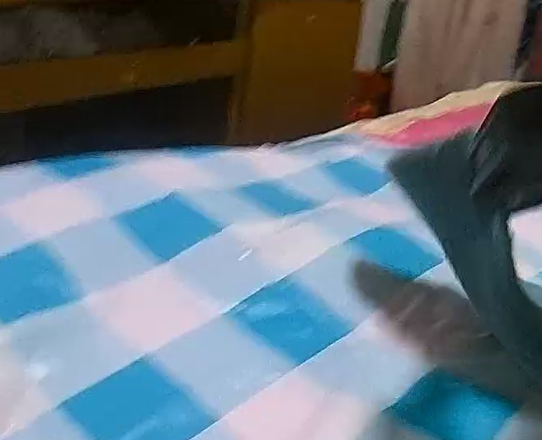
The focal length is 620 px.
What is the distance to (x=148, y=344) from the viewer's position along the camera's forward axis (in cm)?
30.2

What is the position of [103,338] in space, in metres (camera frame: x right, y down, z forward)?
(-0.085, 0.057, 0.299)

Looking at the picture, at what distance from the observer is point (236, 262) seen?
1.227 ft

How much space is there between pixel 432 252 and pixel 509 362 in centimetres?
13.0

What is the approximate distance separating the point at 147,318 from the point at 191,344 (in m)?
0.030

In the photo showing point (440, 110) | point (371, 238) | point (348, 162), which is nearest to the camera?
point (371, 238)

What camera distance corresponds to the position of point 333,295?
363 mm

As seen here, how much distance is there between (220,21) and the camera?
1174 millimetres

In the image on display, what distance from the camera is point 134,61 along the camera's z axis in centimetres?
101.3

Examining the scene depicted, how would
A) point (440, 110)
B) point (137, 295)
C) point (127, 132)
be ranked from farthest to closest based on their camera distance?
1. point (127, 132)
2. point (440, 110)
3. point (137, 295)

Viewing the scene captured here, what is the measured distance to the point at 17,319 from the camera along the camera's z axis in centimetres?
29.4

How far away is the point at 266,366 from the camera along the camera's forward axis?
11.93 inches

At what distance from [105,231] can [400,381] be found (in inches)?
7.85

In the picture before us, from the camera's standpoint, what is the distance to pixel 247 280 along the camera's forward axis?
36.1 centimetres

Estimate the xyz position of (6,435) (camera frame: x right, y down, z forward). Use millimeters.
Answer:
(-115, 87, 235)

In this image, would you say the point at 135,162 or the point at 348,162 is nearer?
the point at 135,162

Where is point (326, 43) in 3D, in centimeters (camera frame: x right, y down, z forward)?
(11.7, -39.9, 133.2)

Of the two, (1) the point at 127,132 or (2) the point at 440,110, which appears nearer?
(2) the point at 440,110

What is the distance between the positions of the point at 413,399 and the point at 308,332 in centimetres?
7.2

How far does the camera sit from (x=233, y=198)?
17.71 inches

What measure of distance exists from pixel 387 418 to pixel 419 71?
82.34 inches

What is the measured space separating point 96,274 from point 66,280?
1.9cm

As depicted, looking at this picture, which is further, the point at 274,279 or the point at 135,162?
the point at 135,162
